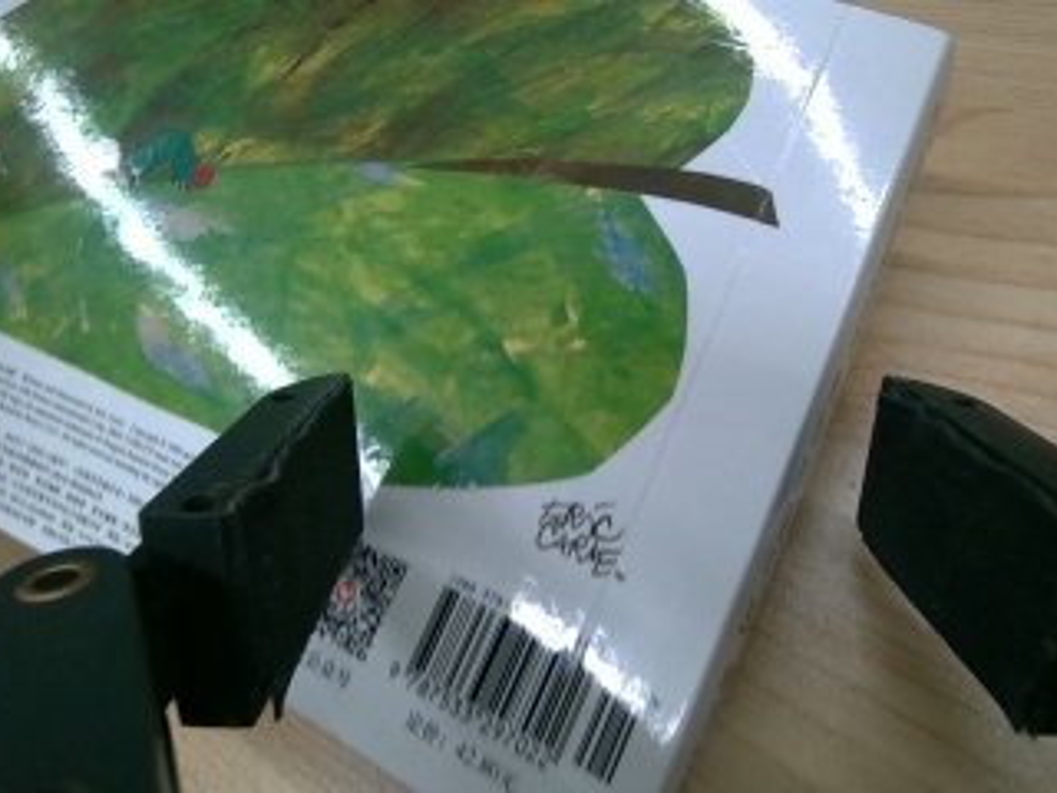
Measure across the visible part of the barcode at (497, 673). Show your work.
Actual size: about 2.7 cm
Opposite edges: (424, 630), (623, 748)
Size in pixels = sqrt((623 - 424)^2 + (748 - 630)^2) = 231 px
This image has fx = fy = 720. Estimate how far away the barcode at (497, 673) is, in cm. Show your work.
Depth = focal length * actual size / size in pixels = 720 * 2.7 / 231 = 8.4 cm
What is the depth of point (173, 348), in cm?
10.7
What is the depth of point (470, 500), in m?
0.091
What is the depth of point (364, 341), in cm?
10.1
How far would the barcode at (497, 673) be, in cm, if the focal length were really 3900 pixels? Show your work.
Depth = focal length * actual size / size in pixels = 3900 * 2.7 / 231 = 45.6 cm
